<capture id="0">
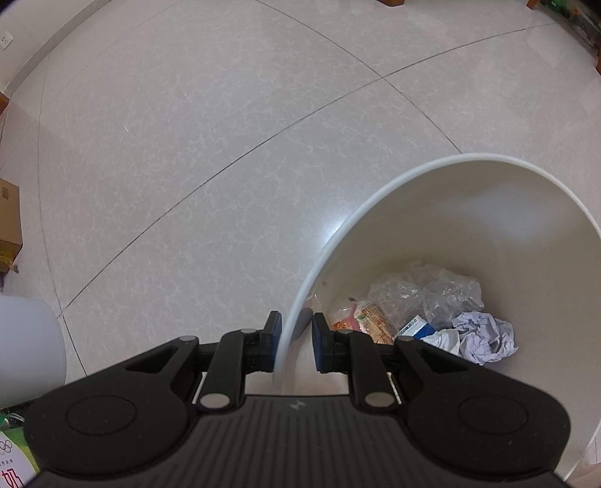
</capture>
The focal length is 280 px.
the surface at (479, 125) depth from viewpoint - 38.9 cm
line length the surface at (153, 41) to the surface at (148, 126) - 35.5 cm
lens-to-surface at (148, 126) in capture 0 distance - 44.8 cm
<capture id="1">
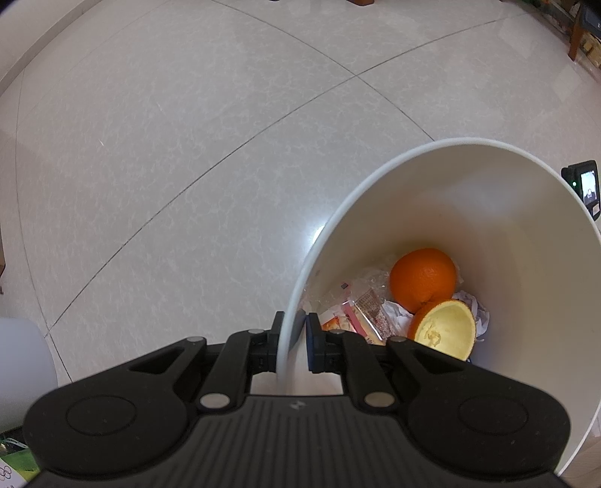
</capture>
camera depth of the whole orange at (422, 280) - 25.4 cm
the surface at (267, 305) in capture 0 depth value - 36.4 cm
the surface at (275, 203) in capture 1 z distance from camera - 38.7 cm
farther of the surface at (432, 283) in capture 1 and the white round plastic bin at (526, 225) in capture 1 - the surface at (432, 283) in capture 1
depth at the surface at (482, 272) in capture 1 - 22.9 cm
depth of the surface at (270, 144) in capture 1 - 40.8 cm
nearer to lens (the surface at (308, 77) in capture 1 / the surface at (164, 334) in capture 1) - the surface at (164, 334) in capture 1
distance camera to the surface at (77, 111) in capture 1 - 46.4 cm
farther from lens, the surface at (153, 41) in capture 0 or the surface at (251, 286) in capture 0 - the surface at (153, 41) in capture 0
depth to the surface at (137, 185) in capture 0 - 42.3 cm
